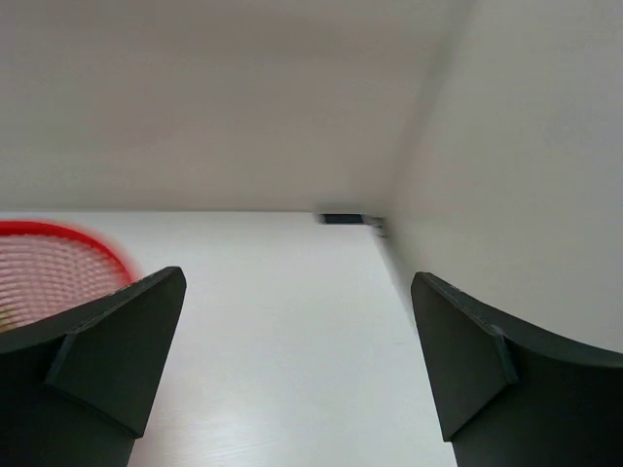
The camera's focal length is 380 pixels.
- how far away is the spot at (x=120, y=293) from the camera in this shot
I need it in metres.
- Roughly 0.115m.
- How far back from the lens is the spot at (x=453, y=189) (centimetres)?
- About 65.8cm from the camera.
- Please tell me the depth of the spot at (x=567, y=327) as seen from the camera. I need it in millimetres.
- Roughly 473mm.
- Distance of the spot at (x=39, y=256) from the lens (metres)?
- Approximately 0.406m.
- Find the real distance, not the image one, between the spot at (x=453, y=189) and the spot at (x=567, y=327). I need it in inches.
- Straight line: 11.1in.
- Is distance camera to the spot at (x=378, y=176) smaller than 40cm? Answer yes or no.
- No.
